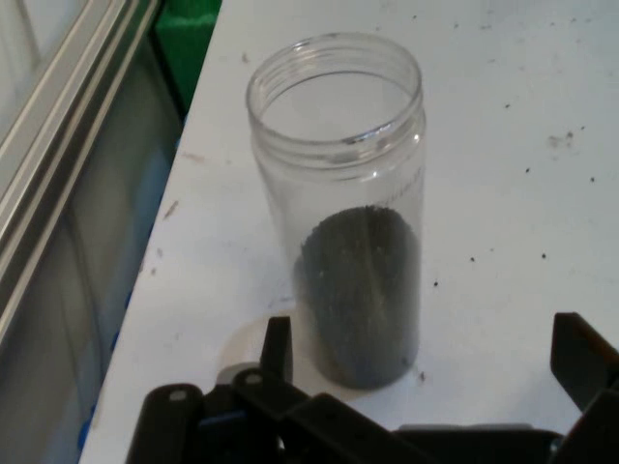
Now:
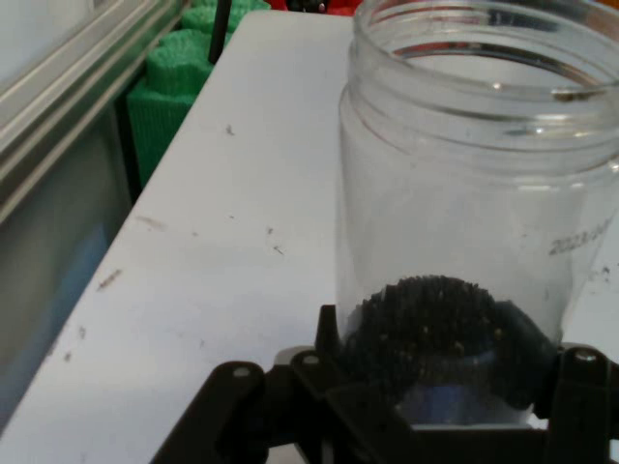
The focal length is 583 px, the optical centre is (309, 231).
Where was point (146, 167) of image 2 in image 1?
[185, 88]
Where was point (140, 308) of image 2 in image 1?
[197, 229]
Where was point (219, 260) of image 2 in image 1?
[250, 182]
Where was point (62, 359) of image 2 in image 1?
[150, 273]
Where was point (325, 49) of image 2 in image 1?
out of view
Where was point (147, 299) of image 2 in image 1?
[201, 221]
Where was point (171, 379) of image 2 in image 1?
[227, 278]
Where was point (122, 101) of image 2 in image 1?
[153, 32]
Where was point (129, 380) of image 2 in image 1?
[198, 282]
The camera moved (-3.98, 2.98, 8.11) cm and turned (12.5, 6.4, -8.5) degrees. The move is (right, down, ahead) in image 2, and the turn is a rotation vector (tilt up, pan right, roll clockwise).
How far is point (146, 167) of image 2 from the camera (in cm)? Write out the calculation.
Same point in image 1: (185, 88)
Lens distortion: small
Corrected for the turn = (185, 88) rotated by (-12.5, -6.4, 8.5) degrees = (134, 194)
Parallax in y = 194 − 167 = 27 px
Pixels from centre = 194 − 231 = -37 px
Depth = (focal length × move down − pixels from centre × move ahead) ÷ parallax = (583 × 2.98 − (-37) × 8.11) ÷ 27 = (1737.34 − (-300.07)) ÷ 27 = 2037.41 ÷ 27 = 75.5 cm
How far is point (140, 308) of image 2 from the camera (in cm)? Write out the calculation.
Same point in image 1: (197, 229)
Lens distortion: small
Corrected for the turn = (197, 229) rotated by (-12.5, -6.4, 8.5) degrees = (117, 337)
Parallax in y = 337 − 308 = 29 px
Pixels from centre = 337 − 231 = 106 px
Depth = (focal length × move down − pixels from centre × move ahead) ÷ parallax = (583 × 2.98 − 106 × 8.11) ÷ 29 = (1737.34 − 859.66) ÷ 29 = 877.68 ÷ 29 = 30.3 cm
